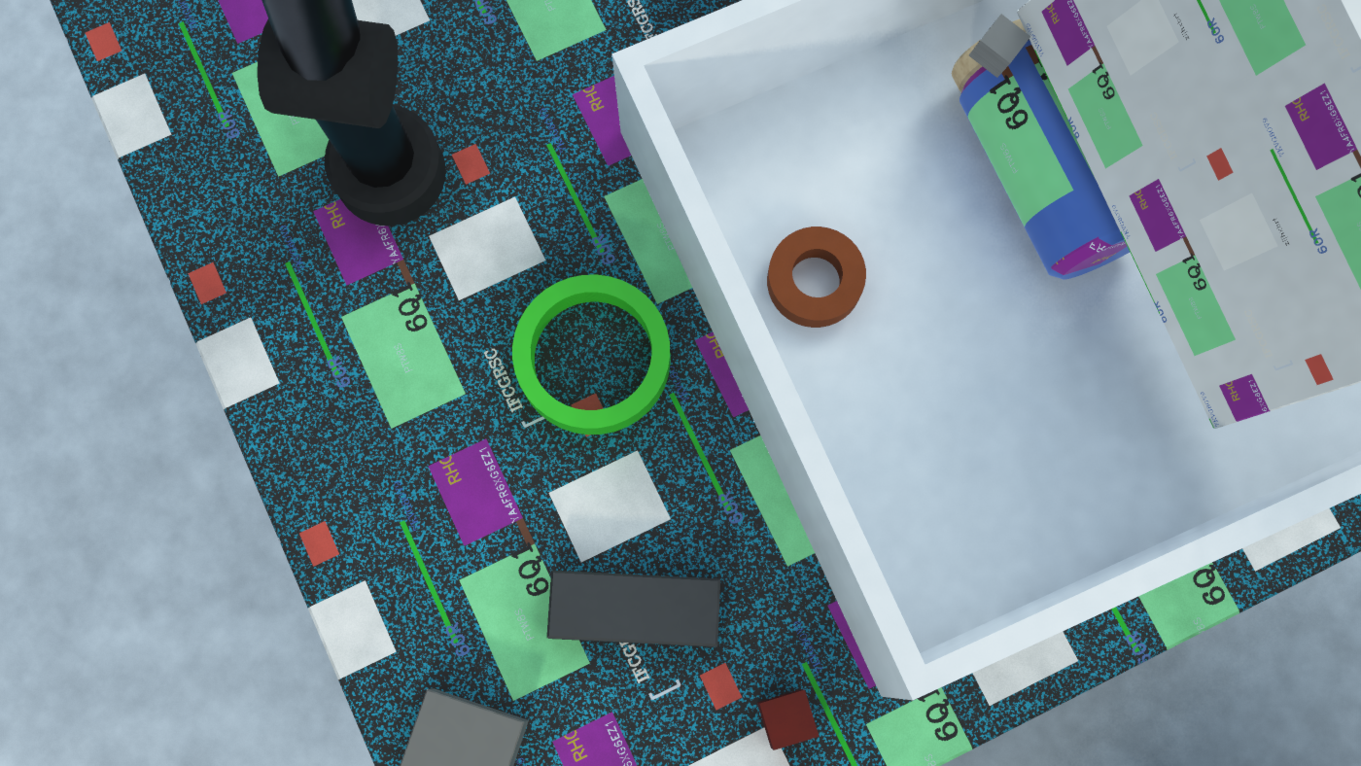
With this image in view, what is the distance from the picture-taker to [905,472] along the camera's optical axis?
87.9 cm

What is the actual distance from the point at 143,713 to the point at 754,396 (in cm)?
97.1

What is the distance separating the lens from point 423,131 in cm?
89.2

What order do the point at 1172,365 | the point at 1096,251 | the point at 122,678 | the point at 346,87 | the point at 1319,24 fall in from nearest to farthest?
the point at 1319,24
the point at 346,87
the point at 1096,251
the point at 1172,365
the point at 122,678

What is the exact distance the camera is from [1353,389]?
0.89 metres

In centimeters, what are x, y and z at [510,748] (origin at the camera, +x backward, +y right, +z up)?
(-82.2, -10.0, -21.5)

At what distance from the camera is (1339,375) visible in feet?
2.38

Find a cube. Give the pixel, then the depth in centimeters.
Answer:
(999, 46), 82.8 centimeters

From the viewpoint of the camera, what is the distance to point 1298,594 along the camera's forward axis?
1.52 m

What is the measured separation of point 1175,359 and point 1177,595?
0.491 feet

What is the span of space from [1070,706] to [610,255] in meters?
0.86

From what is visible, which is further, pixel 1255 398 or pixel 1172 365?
pixel 1172 365

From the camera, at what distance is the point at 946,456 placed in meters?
0.88

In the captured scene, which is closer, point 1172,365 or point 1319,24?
point 1319,24

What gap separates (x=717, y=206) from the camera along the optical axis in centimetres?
91.5

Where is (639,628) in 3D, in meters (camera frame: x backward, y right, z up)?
(-0.840, -0.025, -0.147)

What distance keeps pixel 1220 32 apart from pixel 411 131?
482 mm

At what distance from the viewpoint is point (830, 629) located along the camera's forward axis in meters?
0.86
